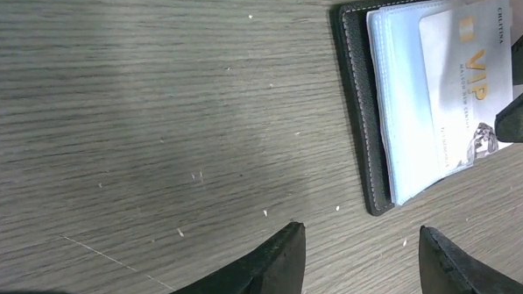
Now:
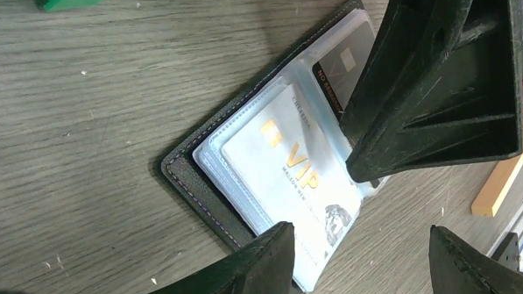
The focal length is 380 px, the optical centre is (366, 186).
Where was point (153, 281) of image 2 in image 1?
[265, 213]
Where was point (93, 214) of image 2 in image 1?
[232, 142]
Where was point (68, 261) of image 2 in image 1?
[208, 177]
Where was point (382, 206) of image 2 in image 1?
[473, 197]
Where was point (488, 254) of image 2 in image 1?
out of view
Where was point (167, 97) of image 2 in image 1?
[309, 51]
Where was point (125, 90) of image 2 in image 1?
[278, 38]
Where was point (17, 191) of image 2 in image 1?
[184, 109]
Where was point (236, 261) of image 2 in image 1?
on the gripper
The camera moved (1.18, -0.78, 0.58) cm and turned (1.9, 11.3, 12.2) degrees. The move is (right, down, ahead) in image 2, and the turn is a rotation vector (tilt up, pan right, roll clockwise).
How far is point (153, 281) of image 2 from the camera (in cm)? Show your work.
Same point in image 1: (265, 213)
Lens distortion: small
Without the rotation = (265, 213) rotated by (-1.9, -11.3, -12.2) degrees = (189, 259)
Parallax in x = 189 - 153 = 36 px
Pixels from centre = 189 - 366 = -177 px
Depth = (focal length * move right - pixels from centre * move ahead) / parallax = (380 * 1.18 - (-177) * 0.58) / 36 = (448.4 - (-102.66)) / 36 = 551.06 / 36 = 15.3 cm
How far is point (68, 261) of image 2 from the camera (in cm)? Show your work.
Same point in image 1: (208, 177)
Lens distortion: small
Without the rotation = (208, 177) rotated by (-1.9, -11.3, -12.2) degrees = (115, 235)
Parallax in x = 115 - 68 = 47 px
Pixels from centre = 115 - 366 = -251 px
Depth = (focal length * move right - pixels from centre * move ahead) / parallax = (380 * 1.18 - (-251) * 0.58) / 47 = (448.4 - (-145.58)) / 47 = 593.98 / 47 = 12.6 cm
